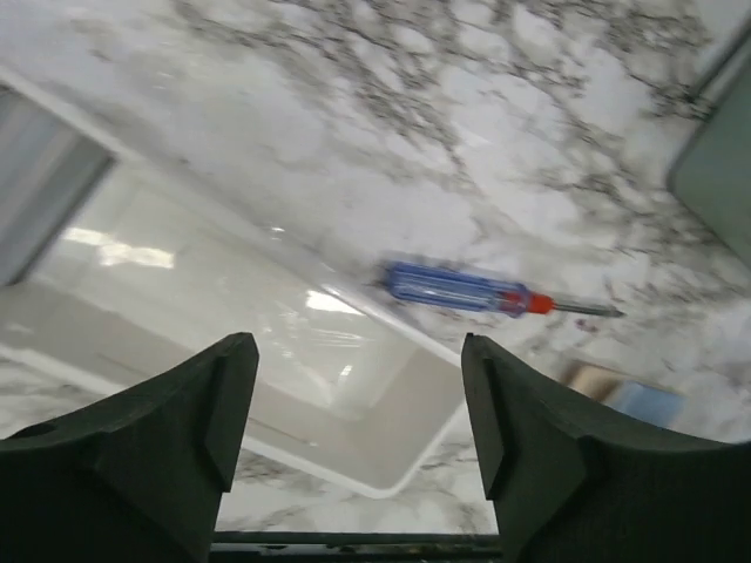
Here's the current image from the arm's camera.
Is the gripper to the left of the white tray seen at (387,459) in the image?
yes
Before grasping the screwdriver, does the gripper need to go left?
no
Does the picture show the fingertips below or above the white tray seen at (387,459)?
above
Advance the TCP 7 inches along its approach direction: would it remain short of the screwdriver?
no
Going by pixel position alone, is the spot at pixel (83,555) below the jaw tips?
yes
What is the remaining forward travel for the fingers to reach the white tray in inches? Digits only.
0.7
